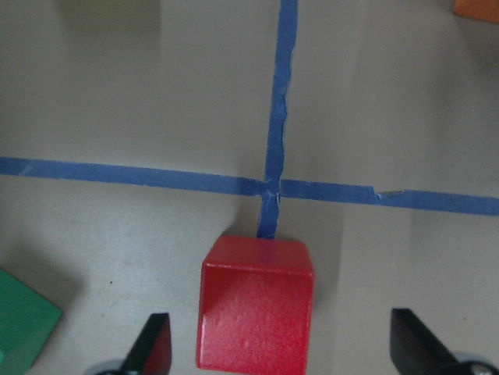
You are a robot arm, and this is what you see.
Operator: Does the end effector have to travel left to line up with the green cube?
A: No
B: Yes
Robot: B
Operator: Can you tell how far the red block is from the camera?
A: 104mm
B: 156mm
Robot: B
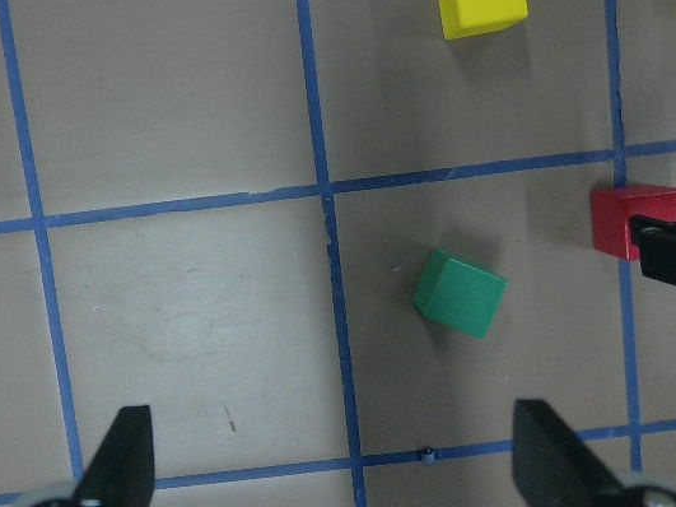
Operator: Does the end effector have to travel left to line up with the green cube?
A: No
B: Yes
Robot: A
Operator: Can you tell how far the red block is from the camera?
A: 233mm
B: 120mm
C: 62mm
D: 452mm
Robot: D
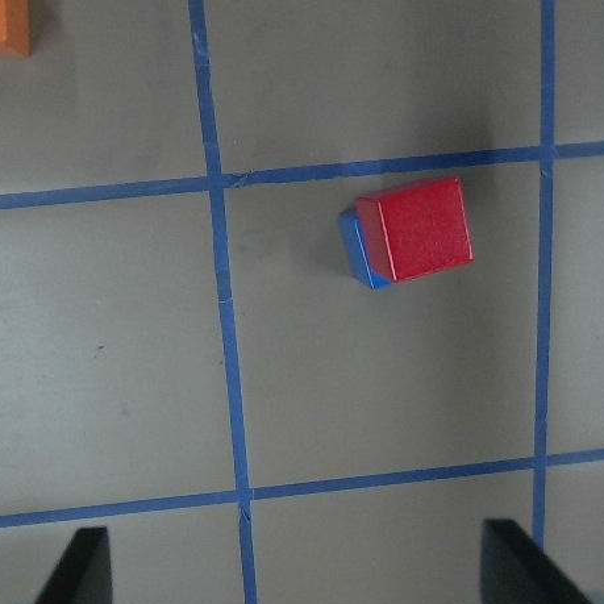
Operator: Does the end effector have to travel left to line up with the red block?
A: Yes
B: No
Robot: B
Operator: Can you tell how far the red block is from the camera?
A: 493mm
B: 351mm
C: 692mm
D: 250mm
Robot: B
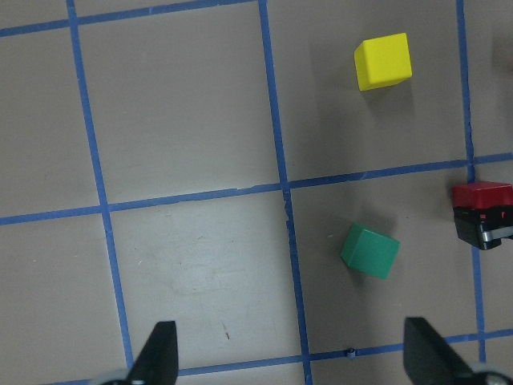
Operator: Does the end effector have to travel left to line up with the red block?
A: No
B: Yes
Robot: A
Operator: Can you tell how far the green cube is from the camera?
A: 834mm
B: 451mm
C: 1544mm
Robot: B
